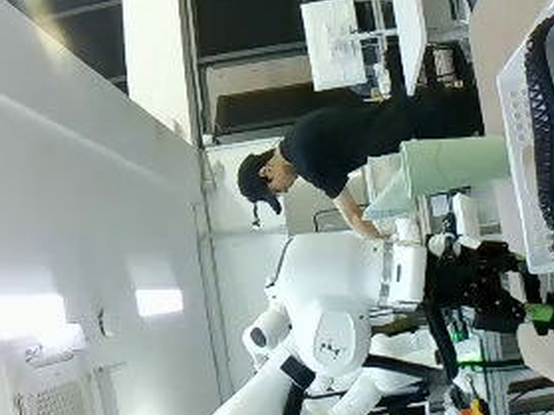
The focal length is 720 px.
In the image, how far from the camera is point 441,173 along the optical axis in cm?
134.2

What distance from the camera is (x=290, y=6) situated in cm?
579.7

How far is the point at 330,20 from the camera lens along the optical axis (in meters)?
4.82

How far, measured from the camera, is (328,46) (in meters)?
4.85

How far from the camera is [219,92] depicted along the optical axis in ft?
19.71

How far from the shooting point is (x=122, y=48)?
5.74 m
